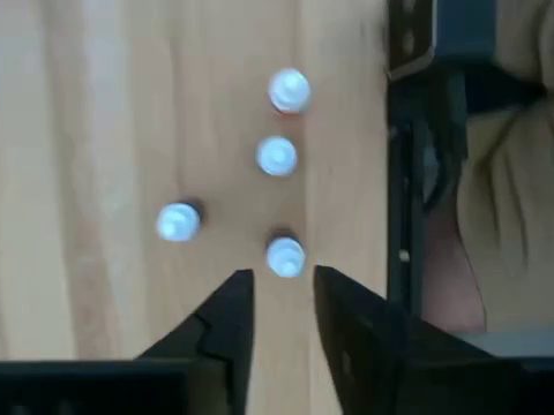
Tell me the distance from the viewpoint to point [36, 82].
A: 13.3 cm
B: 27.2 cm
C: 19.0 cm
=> C
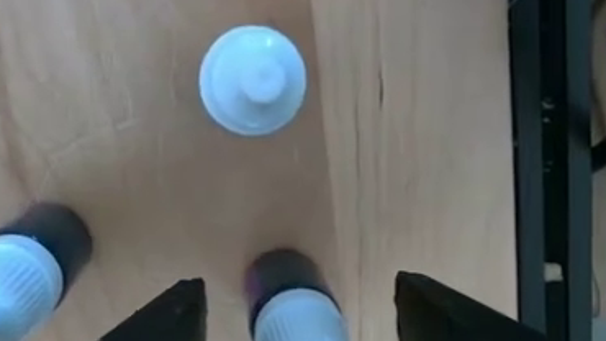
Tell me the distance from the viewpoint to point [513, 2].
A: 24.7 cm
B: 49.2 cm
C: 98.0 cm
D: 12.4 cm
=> D
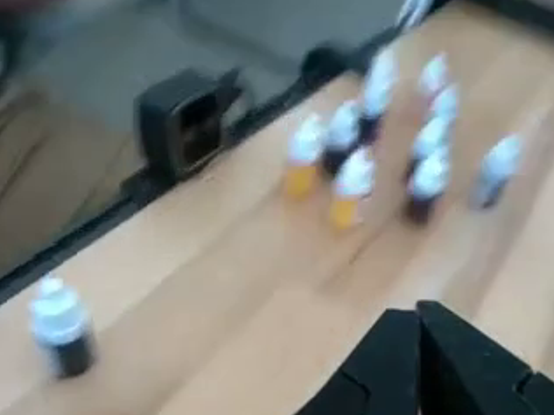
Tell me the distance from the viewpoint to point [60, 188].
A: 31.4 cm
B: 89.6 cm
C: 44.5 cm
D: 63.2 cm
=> D
